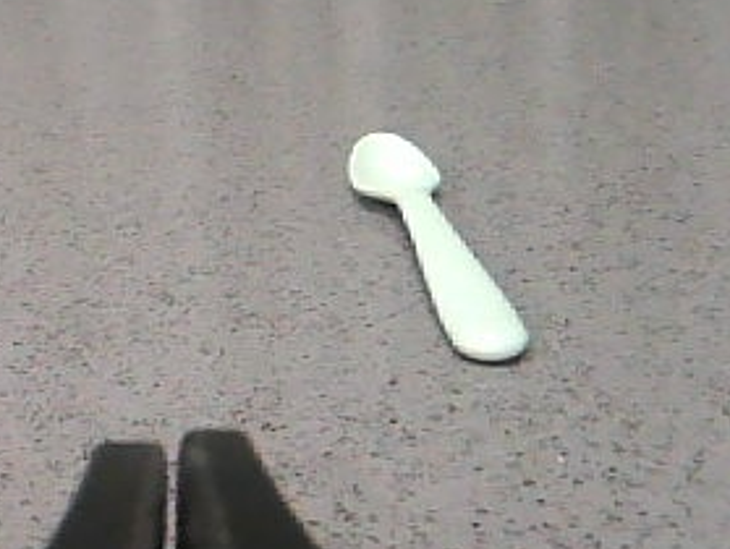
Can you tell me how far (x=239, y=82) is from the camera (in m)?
0.630

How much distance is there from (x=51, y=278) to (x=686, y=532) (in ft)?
0.722

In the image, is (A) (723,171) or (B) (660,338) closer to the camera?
(B) (660,338)

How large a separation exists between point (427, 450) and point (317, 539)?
0.046 meters

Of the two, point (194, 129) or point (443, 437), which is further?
point (194, 129)

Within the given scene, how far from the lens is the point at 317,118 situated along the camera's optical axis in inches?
22.77

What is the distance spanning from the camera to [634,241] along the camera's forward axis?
458 millimetres

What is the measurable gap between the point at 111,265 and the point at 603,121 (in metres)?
0.232

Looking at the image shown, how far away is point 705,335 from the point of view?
0.400m

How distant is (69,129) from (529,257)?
230 mm

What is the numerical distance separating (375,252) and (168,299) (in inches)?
2.95

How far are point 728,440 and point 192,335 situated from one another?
151mm

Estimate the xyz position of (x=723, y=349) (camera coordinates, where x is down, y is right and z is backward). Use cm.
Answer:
(2.1, 9.9, -39.2)

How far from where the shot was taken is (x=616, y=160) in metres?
0.525

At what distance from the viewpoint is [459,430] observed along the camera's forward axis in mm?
353

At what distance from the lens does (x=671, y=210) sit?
481mm

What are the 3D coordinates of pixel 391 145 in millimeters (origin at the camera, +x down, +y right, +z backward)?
(-50, 10, -508)

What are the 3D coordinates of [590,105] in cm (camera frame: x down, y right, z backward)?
(-7.4, 9.6, -58.6)

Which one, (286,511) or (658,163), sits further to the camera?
(658,163)

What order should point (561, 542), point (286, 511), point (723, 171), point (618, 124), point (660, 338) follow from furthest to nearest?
point (618, 124), point (723, 171), point (660, 338), point (561, 542), point (286, 511)

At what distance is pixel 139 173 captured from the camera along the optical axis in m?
0.521

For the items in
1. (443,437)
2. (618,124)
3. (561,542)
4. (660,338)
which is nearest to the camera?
(561,542)

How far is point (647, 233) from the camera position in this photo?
46.3 centimetres
